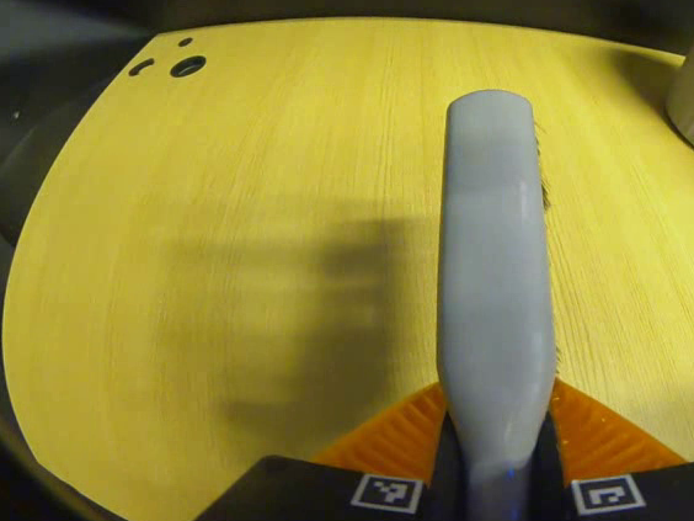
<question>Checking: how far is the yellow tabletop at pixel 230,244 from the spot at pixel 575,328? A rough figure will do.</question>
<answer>29cm</answer>
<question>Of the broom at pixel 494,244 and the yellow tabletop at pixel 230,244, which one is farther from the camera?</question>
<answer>That's the yellow tabletop.</answer>
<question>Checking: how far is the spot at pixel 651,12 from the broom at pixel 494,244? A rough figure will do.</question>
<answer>Around 62cm, point to point.</answer>
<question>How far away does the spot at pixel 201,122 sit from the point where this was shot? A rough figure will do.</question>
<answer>About 42cm from the camera.</answer>
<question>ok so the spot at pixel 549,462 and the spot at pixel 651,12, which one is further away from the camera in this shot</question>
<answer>The spot at pixel 651,12 is further away.</answer>
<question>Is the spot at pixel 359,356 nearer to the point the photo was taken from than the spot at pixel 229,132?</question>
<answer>yes</answer>
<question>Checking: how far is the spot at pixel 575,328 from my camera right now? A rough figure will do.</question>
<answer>It's 26cm away.</answer>
